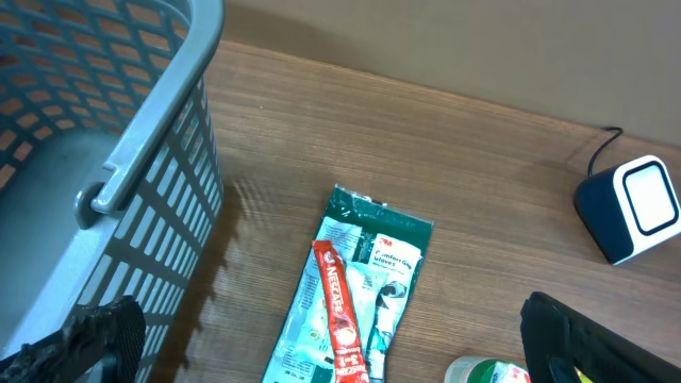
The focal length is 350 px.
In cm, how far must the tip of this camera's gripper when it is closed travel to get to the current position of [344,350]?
28.4

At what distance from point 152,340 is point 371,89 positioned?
1.652ft

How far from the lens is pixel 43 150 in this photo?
0.435 metres

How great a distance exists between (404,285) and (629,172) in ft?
1.021

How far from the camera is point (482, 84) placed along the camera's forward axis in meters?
0.529

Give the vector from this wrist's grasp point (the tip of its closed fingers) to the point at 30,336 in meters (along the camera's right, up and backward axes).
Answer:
(-0.129, -0.026, -0.047)

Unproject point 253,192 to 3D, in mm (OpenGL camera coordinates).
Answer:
(-116, 0, -454)

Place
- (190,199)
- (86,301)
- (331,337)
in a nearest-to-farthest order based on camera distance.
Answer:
1. (86,301)
2. (190,199)
3. (331,337)

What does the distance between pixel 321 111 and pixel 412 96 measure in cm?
14.6

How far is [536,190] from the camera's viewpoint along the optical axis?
19.71 inches

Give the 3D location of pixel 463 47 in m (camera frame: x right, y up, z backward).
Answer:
(0.169, 0.201, -0.476)

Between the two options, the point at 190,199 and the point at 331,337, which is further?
the point at 331,337

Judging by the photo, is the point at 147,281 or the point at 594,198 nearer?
the point at 147,281

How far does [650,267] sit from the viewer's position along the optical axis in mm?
473

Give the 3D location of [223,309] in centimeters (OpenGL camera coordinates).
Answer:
(-13.5, -13.4, -39.6)

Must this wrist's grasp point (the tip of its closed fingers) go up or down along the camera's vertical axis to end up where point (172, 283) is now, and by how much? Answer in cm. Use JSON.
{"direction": "down", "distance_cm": 4.9}

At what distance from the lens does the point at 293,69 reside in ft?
1.768

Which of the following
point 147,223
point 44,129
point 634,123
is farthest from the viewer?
point 634,123

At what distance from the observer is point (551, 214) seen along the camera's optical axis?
0.488 m

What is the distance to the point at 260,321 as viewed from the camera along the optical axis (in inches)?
15.54

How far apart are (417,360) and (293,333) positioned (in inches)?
5.83

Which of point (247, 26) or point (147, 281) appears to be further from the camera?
point (247, 26)

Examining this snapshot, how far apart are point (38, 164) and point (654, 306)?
0.815 metres

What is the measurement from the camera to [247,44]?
548mm

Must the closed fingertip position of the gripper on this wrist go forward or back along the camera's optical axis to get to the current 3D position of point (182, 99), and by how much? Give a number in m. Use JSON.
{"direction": "forward", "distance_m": 0.089}

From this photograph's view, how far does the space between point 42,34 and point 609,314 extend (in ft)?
2.307

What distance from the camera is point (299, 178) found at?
46.8 cm
